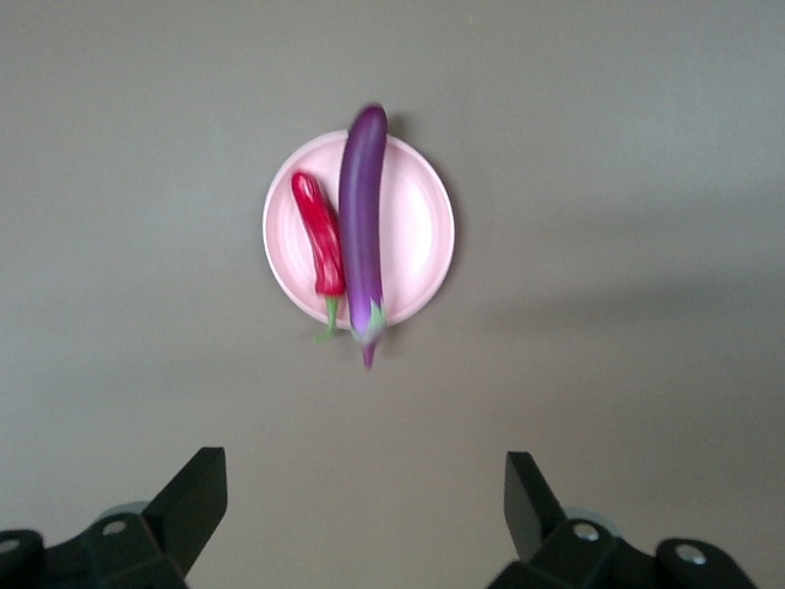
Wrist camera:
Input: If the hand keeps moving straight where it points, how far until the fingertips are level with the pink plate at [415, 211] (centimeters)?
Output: 33.9 centimeters
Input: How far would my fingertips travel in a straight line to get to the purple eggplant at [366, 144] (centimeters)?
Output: 32.5 centimeters
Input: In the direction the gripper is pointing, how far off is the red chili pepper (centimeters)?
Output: 31.9 centimeters
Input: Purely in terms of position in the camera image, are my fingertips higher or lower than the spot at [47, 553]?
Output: Higher
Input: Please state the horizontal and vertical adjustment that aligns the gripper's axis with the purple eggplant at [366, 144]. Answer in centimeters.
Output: Left by 1.7 centimeters, then up by 17.7 centimeters
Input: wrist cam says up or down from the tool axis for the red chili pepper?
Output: Up
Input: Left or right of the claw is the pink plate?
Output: Right
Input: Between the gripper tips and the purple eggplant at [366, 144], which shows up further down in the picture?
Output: The gripper tips
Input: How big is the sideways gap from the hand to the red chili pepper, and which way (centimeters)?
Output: Left by 6.5 centimeters
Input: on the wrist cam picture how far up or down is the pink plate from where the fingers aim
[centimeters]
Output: Up by 12.4 centimeters
